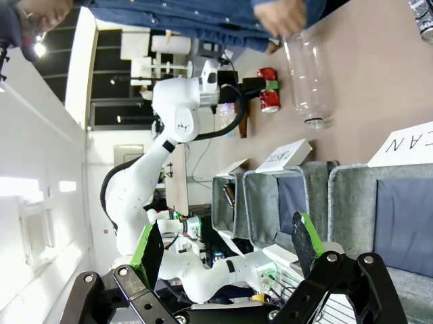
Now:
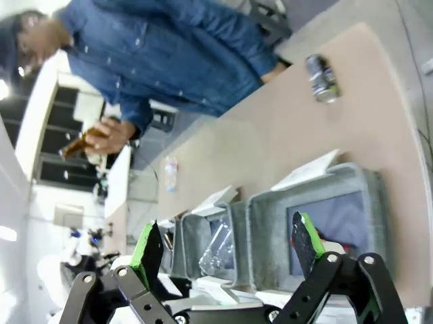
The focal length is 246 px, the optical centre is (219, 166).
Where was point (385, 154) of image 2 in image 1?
out of view
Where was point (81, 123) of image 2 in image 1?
[130, 61]
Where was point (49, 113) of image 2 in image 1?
[93, 59]
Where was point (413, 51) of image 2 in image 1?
out of view
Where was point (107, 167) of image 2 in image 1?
hidden
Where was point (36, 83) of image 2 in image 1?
[75, 33]
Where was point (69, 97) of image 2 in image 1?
[112, 39]
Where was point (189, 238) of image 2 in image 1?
[252, 198]
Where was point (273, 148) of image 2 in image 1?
[359, 94]
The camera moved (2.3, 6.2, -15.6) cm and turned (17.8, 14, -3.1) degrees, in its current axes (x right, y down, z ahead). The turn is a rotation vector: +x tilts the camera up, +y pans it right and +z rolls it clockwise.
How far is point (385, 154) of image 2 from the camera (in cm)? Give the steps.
Match in image 1: out of view, so can't triangulate
Estimated depth: about 38.7 cm
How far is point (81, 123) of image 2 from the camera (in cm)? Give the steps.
Match in image 1: (130, 61)
Lens distortion: too large to triangulate
Estimated depth: about 585.8 cm
